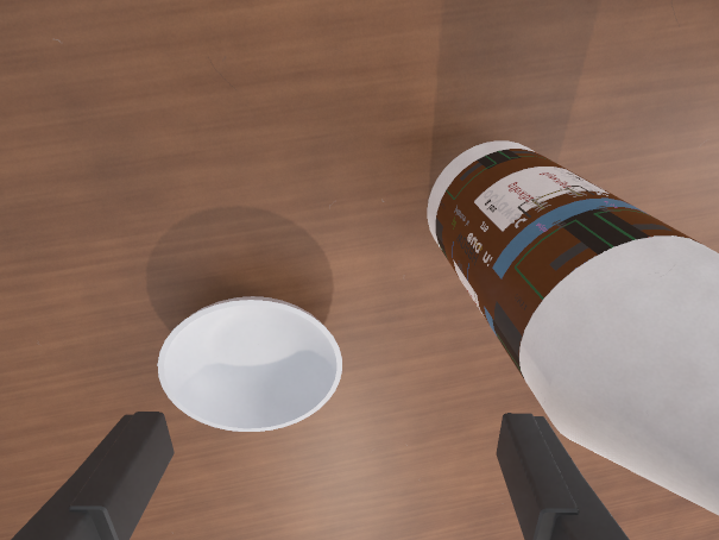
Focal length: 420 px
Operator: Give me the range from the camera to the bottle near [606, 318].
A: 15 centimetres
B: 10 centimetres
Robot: B
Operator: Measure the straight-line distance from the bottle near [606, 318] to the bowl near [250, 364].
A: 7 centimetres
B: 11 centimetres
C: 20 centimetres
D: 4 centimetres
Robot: C
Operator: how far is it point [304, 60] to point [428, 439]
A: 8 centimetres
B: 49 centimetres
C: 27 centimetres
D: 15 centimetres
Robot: C
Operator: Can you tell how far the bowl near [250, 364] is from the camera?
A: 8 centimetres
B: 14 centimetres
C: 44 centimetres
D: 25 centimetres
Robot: D
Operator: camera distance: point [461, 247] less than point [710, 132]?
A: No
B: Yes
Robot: B
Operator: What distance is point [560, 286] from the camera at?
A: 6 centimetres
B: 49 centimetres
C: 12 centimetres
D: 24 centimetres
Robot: C
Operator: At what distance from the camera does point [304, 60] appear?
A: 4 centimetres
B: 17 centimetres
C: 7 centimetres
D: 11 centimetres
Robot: B
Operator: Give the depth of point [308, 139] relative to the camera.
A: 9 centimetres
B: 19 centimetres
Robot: B
